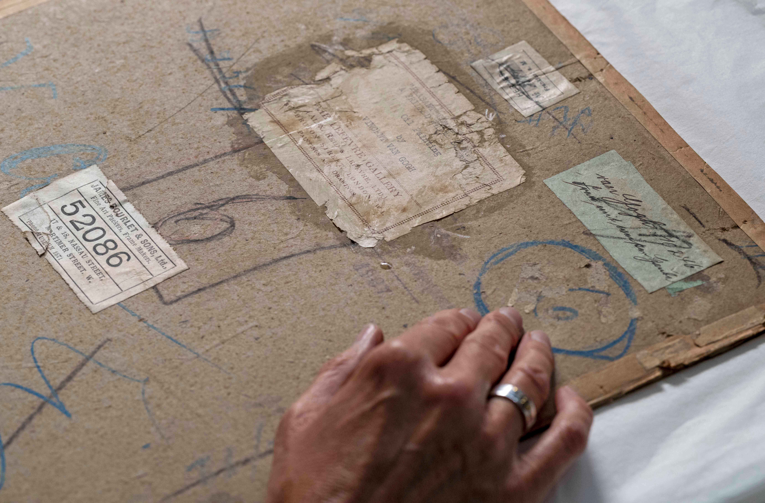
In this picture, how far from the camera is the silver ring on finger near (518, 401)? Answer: About 32.3 centimetres.
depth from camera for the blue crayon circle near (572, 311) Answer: Estimated at 36.3 centimetres.
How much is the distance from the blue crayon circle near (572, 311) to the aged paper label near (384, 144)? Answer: Roughly 12.4 centimetres in a straight line.
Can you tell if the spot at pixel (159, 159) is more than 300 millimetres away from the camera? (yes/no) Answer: yes
